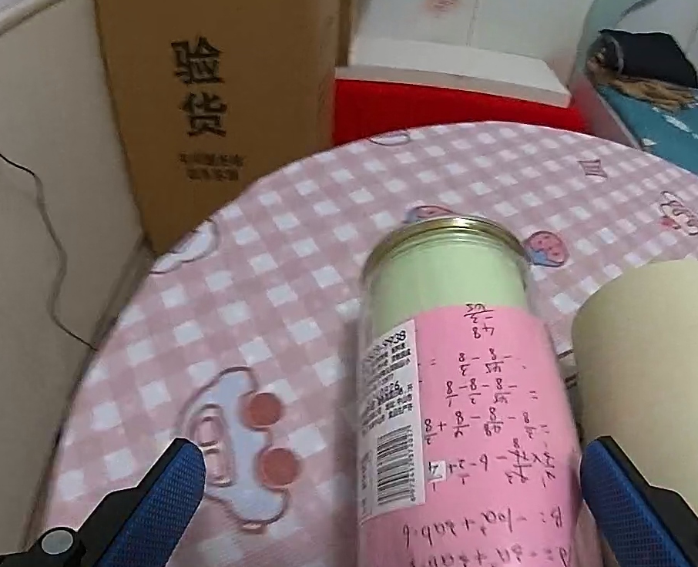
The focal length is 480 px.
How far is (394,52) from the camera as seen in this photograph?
1277 millimetres

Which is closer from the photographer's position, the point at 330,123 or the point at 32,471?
the point at 32,471

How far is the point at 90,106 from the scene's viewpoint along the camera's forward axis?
815 millimetres

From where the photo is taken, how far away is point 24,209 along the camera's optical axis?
669 millimetres

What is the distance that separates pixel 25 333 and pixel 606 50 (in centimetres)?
161.9

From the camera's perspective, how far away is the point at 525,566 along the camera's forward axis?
3.25 inches

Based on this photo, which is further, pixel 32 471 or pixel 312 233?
pixel 32 471

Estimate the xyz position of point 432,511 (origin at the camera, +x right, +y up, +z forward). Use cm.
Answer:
(1.8, -5.1, 9.6)

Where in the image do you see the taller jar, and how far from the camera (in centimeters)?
(461, 429), 10.7 centimeters

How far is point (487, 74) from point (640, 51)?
488 millimetres

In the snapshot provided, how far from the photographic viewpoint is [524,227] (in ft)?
0.860

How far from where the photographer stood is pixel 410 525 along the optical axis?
97 mm

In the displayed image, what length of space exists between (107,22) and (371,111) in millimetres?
715

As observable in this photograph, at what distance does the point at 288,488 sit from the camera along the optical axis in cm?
15.9

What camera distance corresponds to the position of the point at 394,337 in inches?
5.36

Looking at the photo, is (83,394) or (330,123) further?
(330,123)

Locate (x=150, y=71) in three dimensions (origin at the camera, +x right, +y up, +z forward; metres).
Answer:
(-0.402, 0.423, 0.819)

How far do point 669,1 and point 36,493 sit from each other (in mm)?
2189
